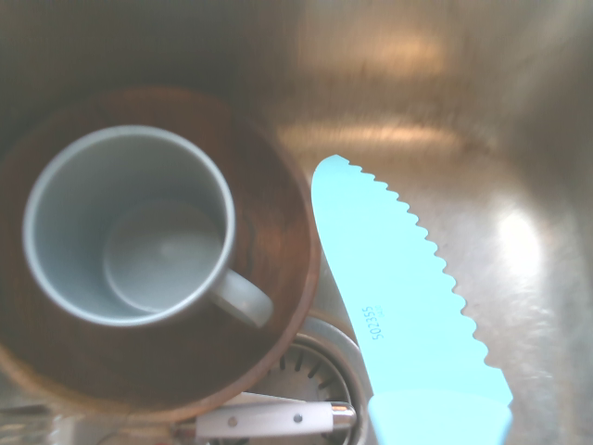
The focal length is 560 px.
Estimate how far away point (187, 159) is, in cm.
26.5
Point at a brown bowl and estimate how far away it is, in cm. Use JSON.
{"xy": [278, 233], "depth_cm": 32.6}
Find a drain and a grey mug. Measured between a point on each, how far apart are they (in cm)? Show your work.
Drain: pixel (315, 371), depth ≈ 32.9 cm
Grey mug: pixel (129, 227), depth ≈ 31.9 cm
Offset in the image plane ≈ 13.5 cm
Depth offset = 32.9 − 31.9 = 1.0 cm
Distance = √(offset in the image plane² + depth offset²) = √(13.5² + 1.0²) = 13.5 cm
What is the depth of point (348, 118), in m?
0.358
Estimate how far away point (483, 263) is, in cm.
34.2
